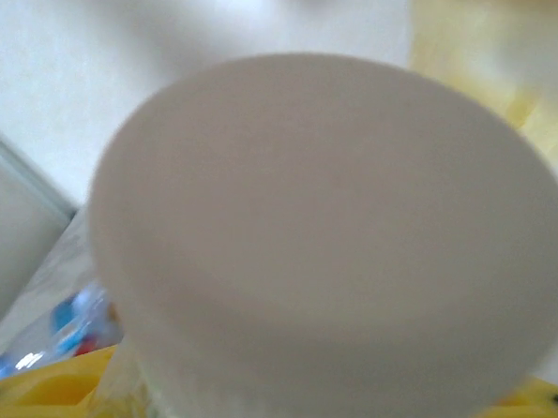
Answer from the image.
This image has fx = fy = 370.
Query: For this photo, is point [81, 243] or point [383, 18] closer to the camera?
Result: point [383, 18]
Query: what depth is point [164, 1] at
[inches]
Result: 19.7
Query: Let me know the depth of point [122, 27]. [inches]
Result: 21.3
Query: How long would a straight line from point [122, 27] to point [25, 116] be? [inches]
Result: 13.0
Query: distance point [383, 18] and point [26, 332]
[inches]
Result: 26.9
